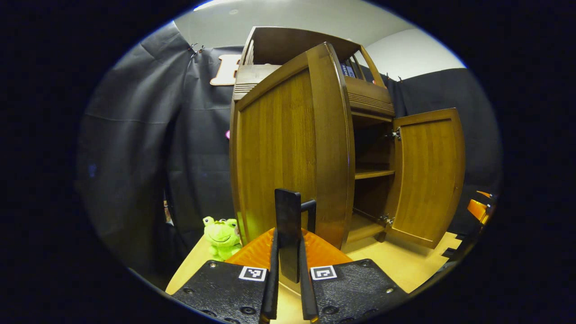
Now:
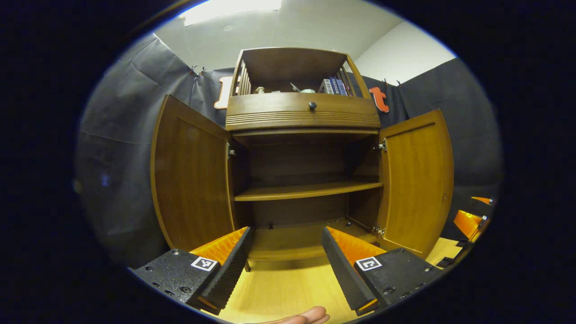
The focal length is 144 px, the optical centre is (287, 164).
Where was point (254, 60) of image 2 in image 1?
[264, 38]
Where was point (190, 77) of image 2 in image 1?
[187, 54]
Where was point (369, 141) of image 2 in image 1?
[381, 128]
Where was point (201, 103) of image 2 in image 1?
[196, 79]
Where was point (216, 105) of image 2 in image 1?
[212, 82]
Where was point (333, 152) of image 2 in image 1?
hidden
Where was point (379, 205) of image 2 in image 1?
[387, 194]
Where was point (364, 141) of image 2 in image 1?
[375, 128]
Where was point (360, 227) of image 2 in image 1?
[363, 217]
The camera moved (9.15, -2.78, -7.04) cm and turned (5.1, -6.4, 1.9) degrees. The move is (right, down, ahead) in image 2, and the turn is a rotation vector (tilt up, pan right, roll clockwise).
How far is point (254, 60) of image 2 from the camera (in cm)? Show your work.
In image 1: (264, 38)
Lens distortion: too large to triangulate
Estimated depth ≈ 58.6 cm
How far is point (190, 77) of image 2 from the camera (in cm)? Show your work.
In image 1: (187, 54)
Lens distortion: too large to triangulate
Estimated depth ≈ 66.6 cm
